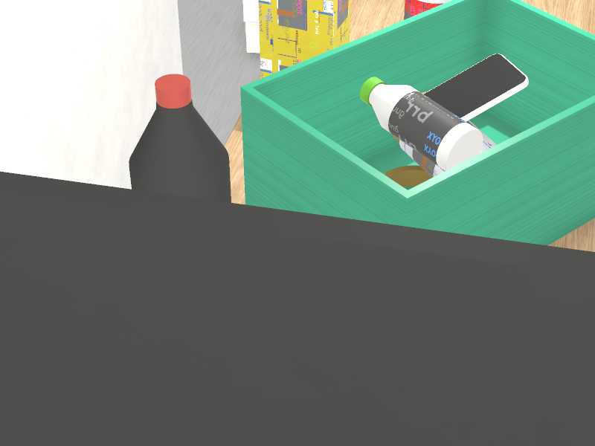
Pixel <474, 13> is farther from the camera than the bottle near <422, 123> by 0.22m.
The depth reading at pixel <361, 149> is 1.41m.
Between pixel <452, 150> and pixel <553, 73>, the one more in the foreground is pixel <452, 150>.
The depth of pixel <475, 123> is 1.49m.
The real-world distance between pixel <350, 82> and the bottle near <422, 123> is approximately 0.16m.
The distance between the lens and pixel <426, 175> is 1.37m.
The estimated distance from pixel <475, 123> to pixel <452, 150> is 0.32m.
